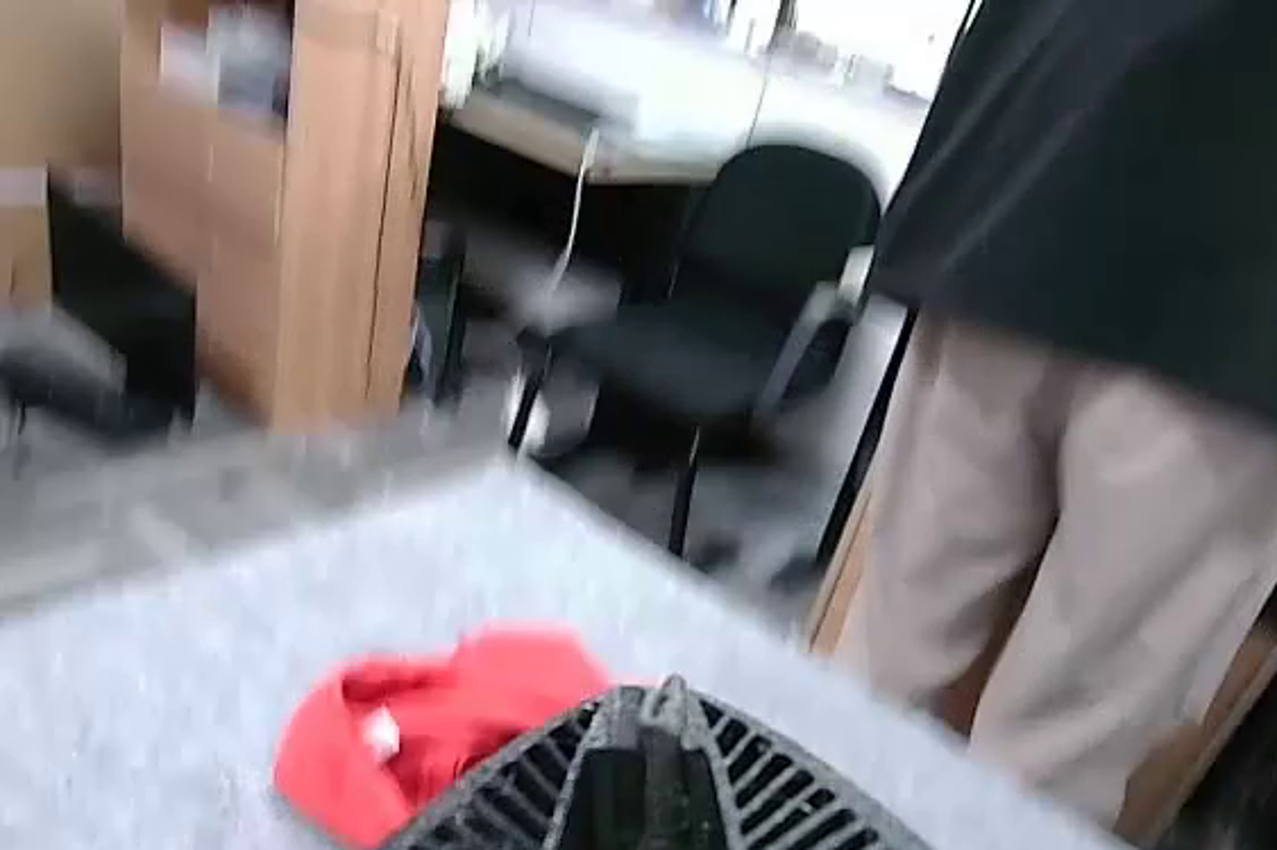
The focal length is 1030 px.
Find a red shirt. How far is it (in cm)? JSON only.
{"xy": [434, 721], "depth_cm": 53.4}
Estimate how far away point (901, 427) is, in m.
0.841
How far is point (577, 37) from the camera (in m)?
2.159
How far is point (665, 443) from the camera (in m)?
2.097
